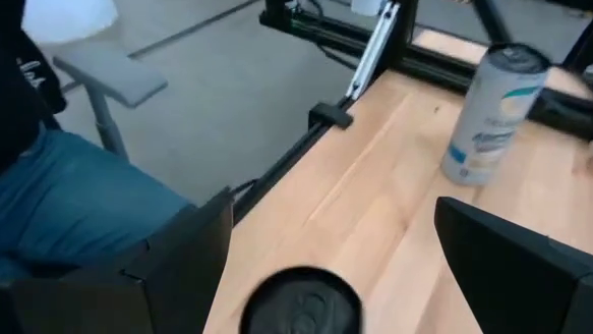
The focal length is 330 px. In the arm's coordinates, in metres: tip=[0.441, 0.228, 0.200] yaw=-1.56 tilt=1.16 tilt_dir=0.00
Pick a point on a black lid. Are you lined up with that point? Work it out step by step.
Black lid: pixel (303, 302)
Spot straight below the gripper: (326, 281)
Offset right in the picture ~ -0.010 m
Offset up in the picture ~ -0.009 m
Picture right, in the arm's axes = (cos(yaw), sin(yaw)) = (cos(-1.56), sin(-1.56)) = (0.011, -1.000)
Picture up, in the arm's axes = (-sin(yaw), cos(yaw)) = (1.000, 0.011)
Move = offset right * picture right + offset up * picture up = -0.010 * (0.011, -1.000) + (-0.009) * (1.000, 0.011) = (-0.009, 0.010) m
Goal = tip + move = (0.441, 0.228) + (-0.009, 0.010) = (0.432, 0.238) m
Distance to move = sqrt((-0.009)**2 + 0.010**2) = 0.013 m
Lined up (within 0.02 m)? 0.013 < 0.02, so yes
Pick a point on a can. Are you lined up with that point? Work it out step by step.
Can: pixel (509, 79)
Spot straight below the gripper: (326, 281)
Offset right in the picture ~ 0.166 m
Offset up in the picture ~ 0.182 m
Picture right, in the arm's axes = (cos(yaw), sin(yaw)) = (cos(-1.56), sin(-1.56)) = (0.011, -1.000)
Picture up, in the arm's axes = (-sin(yaw), cos(yaw)) = (1.000, 0.011)
Move = offset right * picture right + offset up * picture up = 0.166 * (0.011, -1.000) + 0.182 * (1.000, 0.011) = (0.184, -0.164) m
Goal = tip + move = (0.441, 0.228) + (0.184, -0.164) = (0.625, 0.064) m
Distance to move = sqrt(0.184**2 + (-0.164)**2) = 0.246 m
Lined up (within 0.02 m)? 0.246 >= 0.02, so no
